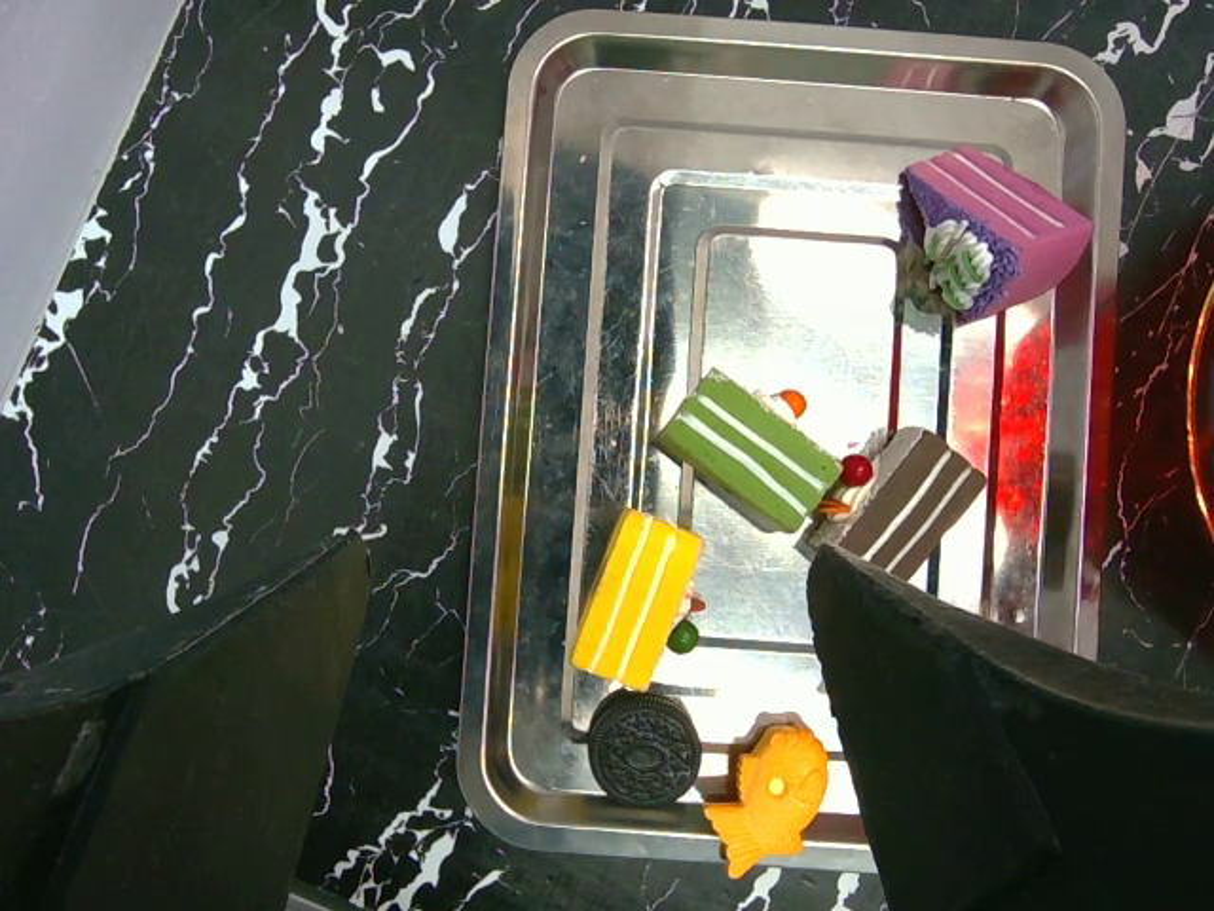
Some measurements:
> What are the camera-frame x, y, z coordinates of the pink block sweet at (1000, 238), in mm? The axes are x right, y down, z forward.
(151, -82, 272)
